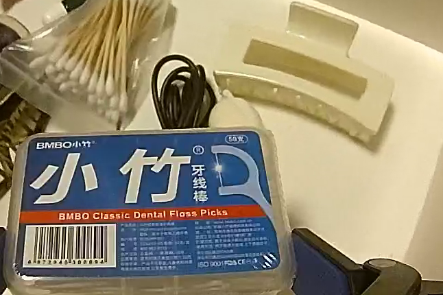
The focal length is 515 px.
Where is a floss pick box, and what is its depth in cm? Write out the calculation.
Position in the image: (148, 208)
Edges: (6, 230), (285, 215)
Size in pixels = sqrt((285 - 6)^2 + (230 - 215)^2) = 279 px
True size ≈ 7.3 cm
Depth = focal length * true size / size in pixels = 515 * 7.3 / 279 = 13.5 cm
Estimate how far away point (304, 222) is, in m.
0.231
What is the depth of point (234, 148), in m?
0.142
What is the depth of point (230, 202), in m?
0.131
